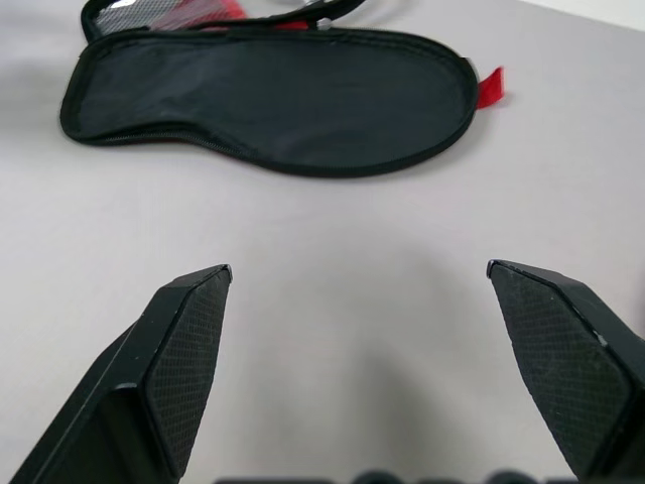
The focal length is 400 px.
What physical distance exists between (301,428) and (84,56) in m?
0.297

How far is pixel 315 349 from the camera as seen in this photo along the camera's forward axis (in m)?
0.150

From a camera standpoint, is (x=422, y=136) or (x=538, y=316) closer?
(x=538, y=316)

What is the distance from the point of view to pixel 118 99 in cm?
25.7

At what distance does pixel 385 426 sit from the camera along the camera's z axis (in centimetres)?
13.4

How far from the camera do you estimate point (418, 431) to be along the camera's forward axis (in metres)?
0.131

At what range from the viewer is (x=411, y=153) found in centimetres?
22.2

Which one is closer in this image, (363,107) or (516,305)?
(516,305)

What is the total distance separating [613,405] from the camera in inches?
2.40

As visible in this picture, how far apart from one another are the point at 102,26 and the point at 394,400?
354 mm

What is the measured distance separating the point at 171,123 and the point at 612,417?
0.783 ft

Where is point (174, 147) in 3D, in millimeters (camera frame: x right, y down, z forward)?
(-86, -57, 238)

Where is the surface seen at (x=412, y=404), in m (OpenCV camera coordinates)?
(0.033, 0.056, 0.137)

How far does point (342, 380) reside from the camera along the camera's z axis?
0.470ft

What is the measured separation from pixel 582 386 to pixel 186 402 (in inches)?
2.76

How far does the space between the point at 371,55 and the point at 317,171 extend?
0.410 feet

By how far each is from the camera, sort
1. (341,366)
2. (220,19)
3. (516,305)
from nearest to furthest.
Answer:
(516,305), (341,366), (220,19)

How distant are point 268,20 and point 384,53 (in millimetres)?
96

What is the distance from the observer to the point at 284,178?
221 millimetres

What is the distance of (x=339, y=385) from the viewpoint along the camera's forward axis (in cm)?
14.2

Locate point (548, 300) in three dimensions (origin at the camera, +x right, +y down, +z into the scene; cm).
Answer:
(4.5, 1.1, 7.7)

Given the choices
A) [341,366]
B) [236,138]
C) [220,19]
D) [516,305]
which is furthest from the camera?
[220,19]
